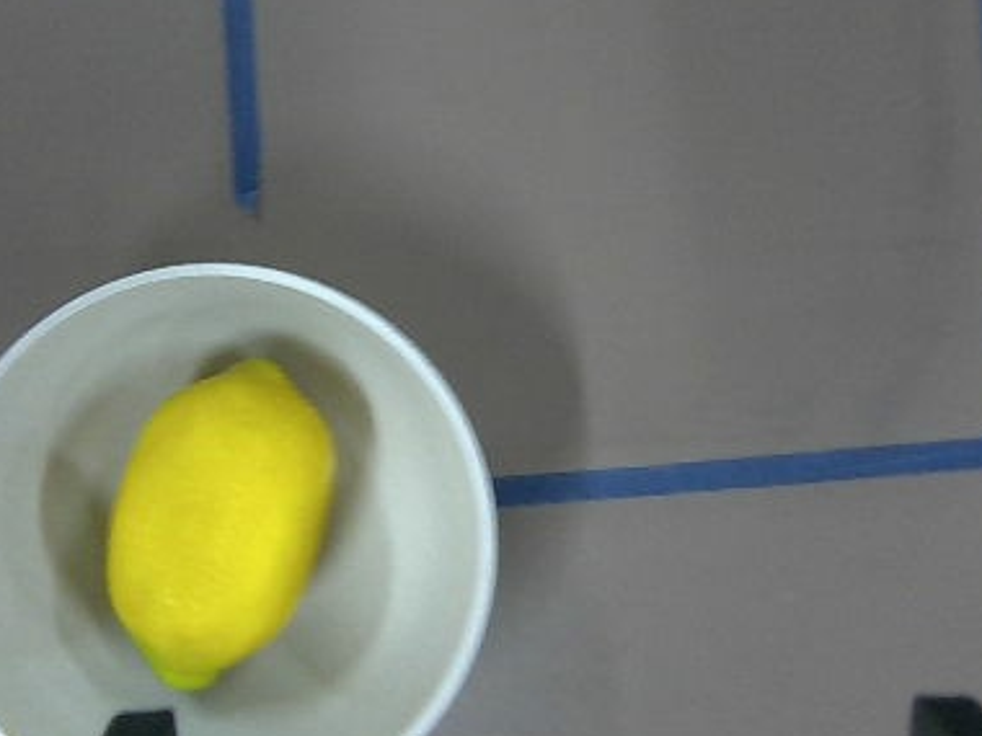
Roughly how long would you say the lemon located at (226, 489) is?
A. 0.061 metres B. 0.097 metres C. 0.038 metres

B

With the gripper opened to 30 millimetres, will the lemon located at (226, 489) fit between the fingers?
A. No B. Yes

A

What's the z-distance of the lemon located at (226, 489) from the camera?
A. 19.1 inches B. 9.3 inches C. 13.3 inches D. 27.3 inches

C

